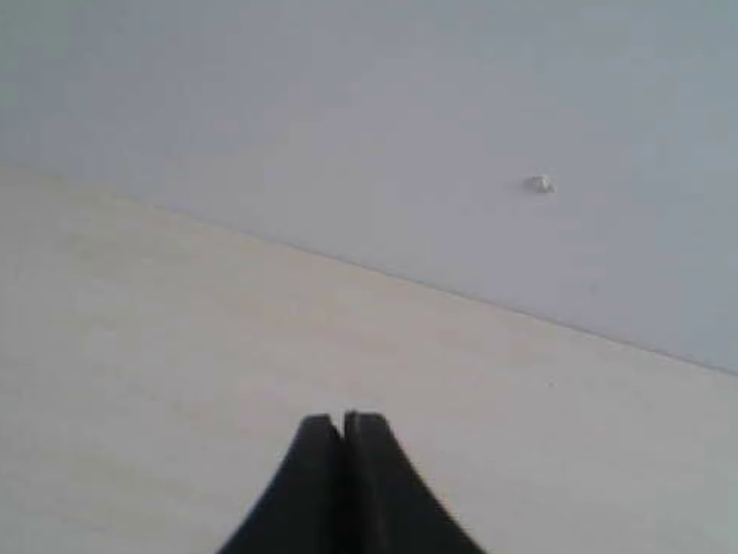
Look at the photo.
At what distance from the camera does the surface at (161, 455) appear? Measure in mm. Answer: around 424 millimeters
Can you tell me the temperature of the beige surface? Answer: No, I can't tell its temperature from a photo.
Camera-to-grey wall at (460, 60) range? Measure in mm. Answer: around 631 millimeters
How far is it from the surface at (190, 260) over to the grey wall at (460, 60)? Measure in mm. Answer: around 283 millimeters
Figure out the depth difference between the surface at (349, 305) and the closer surface at (52, 369)
Measure in mm. Answer: around 190 millimeters
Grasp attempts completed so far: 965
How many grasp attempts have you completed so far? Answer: I have completed 965 grasp attempts so far.
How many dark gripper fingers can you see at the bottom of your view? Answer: I can see two dark gripper fingers.
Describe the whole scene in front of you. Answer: The view is mostly empty, with a pale beige surface below and a plain bluish-grey surface above, meeting along a slanted line. A small whitish-grey bit stands out against the grey area on the right. My dark gripper reaches in from the bottom edge.
